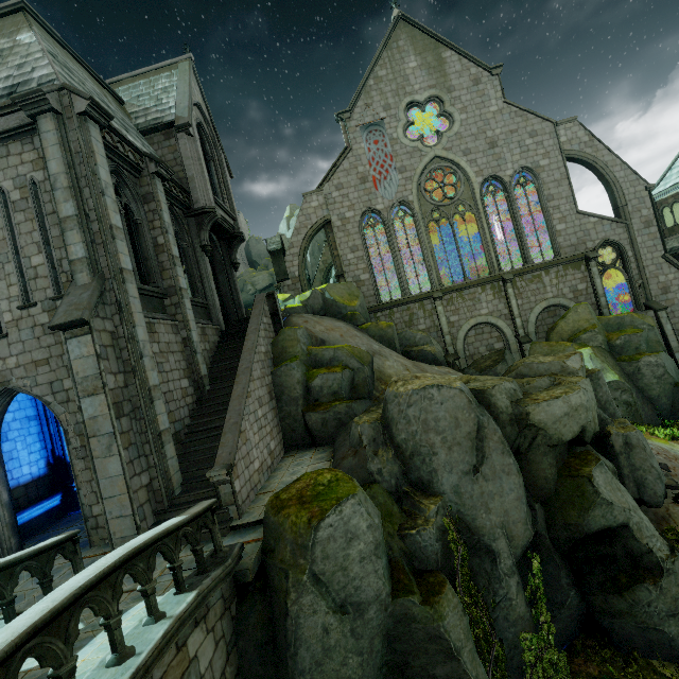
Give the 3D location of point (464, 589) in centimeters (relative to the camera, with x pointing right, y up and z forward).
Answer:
(295, -591, 803)

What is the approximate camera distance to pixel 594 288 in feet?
77.2

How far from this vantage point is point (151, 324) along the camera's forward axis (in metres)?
11.0

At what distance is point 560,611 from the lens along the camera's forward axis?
30.0 ft

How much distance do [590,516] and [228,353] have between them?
13439 millimetres

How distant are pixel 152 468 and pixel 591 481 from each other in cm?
1202

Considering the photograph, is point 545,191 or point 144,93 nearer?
point 144,93

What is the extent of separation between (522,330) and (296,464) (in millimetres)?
18723

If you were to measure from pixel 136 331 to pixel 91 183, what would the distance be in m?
4.30

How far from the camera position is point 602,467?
9852mm

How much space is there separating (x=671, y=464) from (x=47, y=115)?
24633 mm

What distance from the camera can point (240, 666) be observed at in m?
6.25

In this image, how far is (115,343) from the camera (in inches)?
364

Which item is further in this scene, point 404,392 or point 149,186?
point 149,186

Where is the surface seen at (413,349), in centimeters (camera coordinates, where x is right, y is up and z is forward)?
(452, -62, 2081)

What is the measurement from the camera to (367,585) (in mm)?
6898

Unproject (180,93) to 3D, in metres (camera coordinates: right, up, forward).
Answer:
(-7.95, 12.31, 17.02)

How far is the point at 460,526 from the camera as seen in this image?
8883 mm

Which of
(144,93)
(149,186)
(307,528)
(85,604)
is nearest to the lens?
(85,604)

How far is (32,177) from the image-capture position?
982 cm

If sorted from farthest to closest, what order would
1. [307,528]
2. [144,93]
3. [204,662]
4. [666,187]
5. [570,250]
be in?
[666,187], [570,250], [144,93], [307,528], [204,662]

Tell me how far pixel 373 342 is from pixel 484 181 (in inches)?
595

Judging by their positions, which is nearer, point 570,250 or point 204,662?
point 204,662
